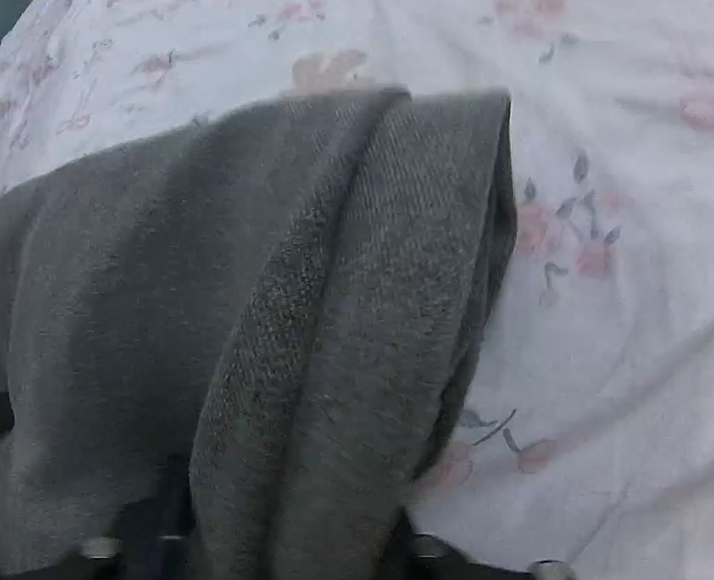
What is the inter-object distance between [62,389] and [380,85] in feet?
0.54

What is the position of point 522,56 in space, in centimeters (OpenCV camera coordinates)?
(7.1, -9.4, 14.5)

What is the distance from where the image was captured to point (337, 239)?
88 mm

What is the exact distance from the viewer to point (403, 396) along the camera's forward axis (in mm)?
81

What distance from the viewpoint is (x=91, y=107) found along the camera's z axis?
236 mm

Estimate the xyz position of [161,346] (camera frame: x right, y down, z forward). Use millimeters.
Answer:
(-54, 15, 108)

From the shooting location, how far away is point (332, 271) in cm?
8.6

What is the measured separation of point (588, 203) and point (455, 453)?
0.09 metres

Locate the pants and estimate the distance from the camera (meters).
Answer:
(210, 314), 0.108 meters

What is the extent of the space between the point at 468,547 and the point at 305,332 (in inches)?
2.99

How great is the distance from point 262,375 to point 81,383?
67mm

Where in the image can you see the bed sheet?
(628, 245)

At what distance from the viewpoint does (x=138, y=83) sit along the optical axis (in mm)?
225

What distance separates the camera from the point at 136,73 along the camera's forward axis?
0.760 feet

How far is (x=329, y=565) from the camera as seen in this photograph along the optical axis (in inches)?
2.97

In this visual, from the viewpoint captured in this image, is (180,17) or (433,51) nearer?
(433,51)

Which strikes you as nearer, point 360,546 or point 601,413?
point 360,546

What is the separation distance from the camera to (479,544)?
0.10 meters

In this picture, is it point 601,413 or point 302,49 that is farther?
point 302,49
